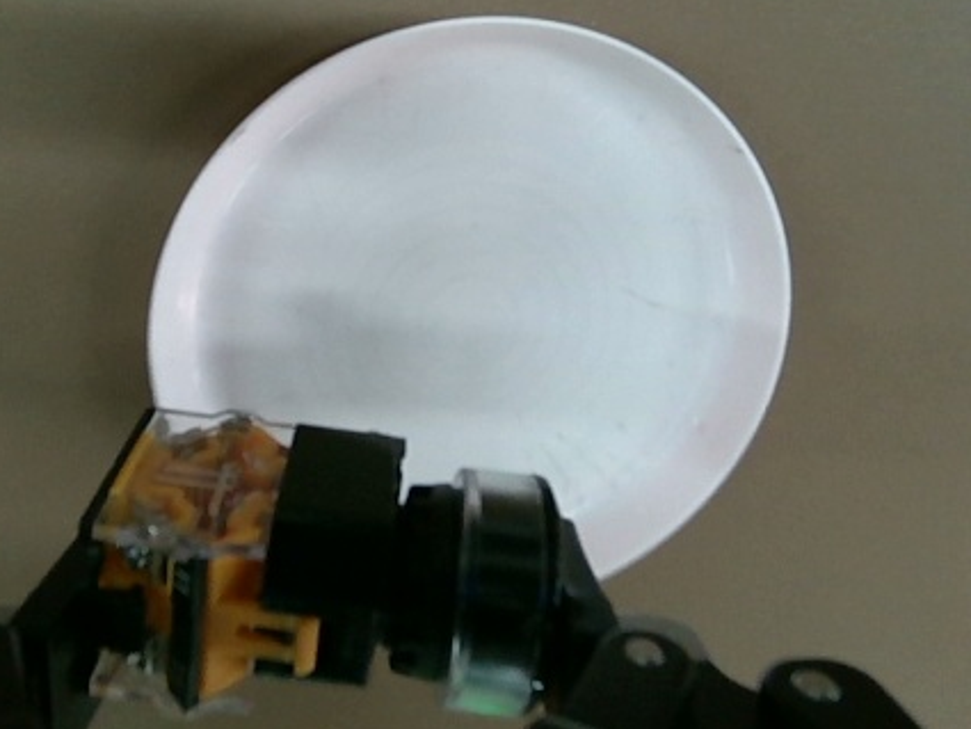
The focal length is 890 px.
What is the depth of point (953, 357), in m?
0.293
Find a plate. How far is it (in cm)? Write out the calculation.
Position in the image: (490, 243)
Edges: (214, 155), (777, 372)
Apparent span = sqrt((777 - 214)**2 + (372 - 155)**2) = 603 px
True span ~ 17.7 cm
Depth = focal length * true span / apparent span = 890 * 17.7 / 603 = 26.1 cm
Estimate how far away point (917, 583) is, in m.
0.320
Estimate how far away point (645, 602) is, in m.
0.308
